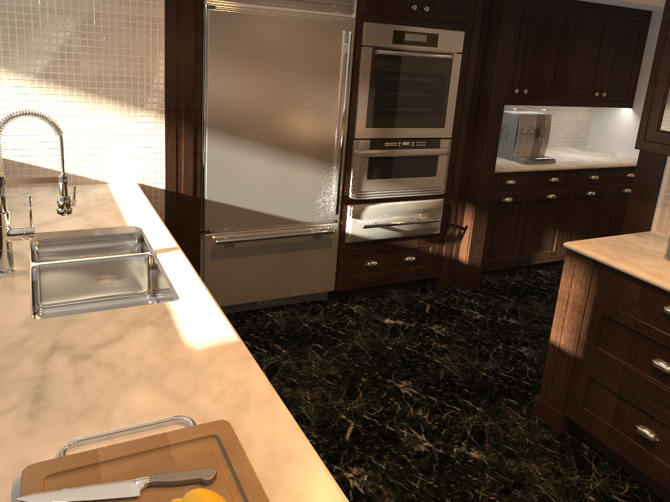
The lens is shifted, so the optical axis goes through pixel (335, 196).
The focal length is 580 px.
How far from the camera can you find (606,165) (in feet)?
15.5

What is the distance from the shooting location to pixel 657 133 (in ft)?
8.41

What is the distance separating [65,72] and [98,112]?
9.5 inches

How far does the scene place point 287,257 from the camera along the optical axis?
363cm

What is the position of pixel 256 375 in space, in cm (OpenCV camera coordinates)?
(-19, 44, 142)

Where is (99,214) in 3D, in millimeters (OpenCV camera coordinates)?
(-1030, 77, 2529)

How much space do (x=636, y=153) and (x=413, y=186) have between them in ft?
8.18

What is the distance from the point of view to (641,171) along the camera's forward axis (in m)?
2.96

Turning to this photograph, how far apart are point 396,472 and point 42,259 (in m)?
1.68

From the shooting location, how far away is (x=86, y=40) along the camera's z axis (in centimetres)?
280

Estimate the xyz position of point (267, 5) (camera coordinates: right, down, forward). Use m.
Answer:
(-0.37, -1.05, 3.18)

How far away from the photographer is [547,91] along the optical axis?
15.2ft

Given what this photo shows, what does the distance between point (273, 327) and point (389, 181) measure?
120 cm

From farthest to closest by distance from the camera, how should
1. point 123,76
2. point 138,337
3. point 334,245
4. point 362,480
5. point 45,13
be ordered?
point 334,245 > point 123,76 > point 45,13 > point 362,480 > point 138,337

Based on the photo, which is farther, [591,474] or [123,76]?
[123,76]

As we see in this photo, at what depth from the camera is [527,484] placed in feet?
7.86

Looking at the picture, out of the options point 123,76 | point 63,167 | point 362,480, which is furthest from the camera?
point 123,76

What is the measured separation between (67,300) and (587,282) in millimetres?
2146

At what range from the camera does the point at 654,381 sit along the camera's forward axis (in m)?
2.31

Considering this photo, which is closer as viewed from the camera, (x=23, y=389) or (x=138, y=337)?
(x=23, y=389)

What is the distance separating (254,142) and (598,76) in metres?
3.14

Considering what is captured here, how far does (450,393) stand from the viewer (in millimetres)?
2989
